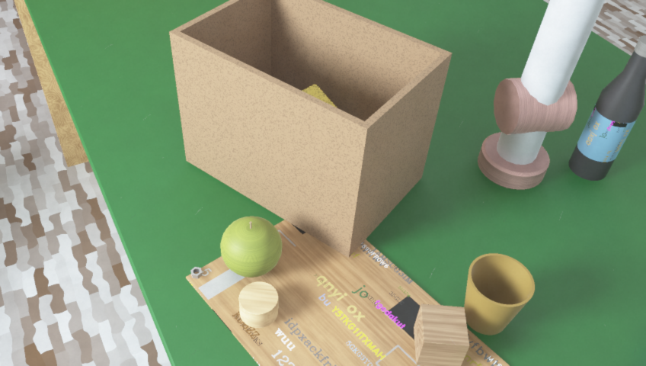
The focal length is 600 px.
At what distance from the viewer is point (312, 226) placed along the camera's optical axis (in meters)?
0.805

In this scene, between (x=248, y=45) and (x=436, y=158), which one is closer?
(x=248, y=45)

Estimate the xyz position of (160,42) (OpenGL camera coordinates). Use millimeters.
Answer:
(-312, 270, -1148)

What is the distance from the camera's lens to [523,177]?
0.891 m

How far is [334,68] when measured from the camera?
887 mm

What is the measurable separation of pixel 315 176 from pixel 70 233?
4.491 feet

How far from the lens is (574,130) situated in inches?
40.49

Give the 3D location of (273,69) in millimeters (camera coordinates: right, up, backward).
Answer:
(-81, 185, -969)

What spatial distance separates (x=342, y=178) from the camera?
0.712 m

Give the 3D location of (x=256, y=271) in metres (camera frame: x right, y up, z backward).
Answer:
(-0.081, -0.107, -0.728)

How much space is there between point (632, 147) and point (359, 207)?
55.4 cm

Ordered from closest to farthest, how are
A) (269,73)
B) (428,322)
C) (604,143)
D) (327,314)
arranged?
(428,322)
(327,314)
(604,143)
(269,73)

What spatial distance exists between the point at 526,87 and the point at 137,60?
68.7 centimetres

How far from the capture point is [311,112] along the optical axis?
68.0 centimetres

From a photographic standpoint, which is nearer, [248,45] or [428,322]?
[428,322]

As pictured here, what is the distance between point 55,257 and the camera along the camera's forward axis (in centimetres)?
178.9

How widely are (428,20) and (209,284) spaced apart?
79.3cm

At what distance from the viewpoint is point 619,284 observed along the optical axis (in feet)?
2.606

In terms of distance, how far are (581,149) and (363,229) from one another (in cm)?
38.5

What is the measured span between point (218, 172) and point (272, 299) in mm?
246

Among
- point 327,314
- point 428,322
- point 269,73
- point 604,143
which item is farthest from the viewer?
point 269,73

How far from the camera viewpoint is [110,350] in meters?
1.583
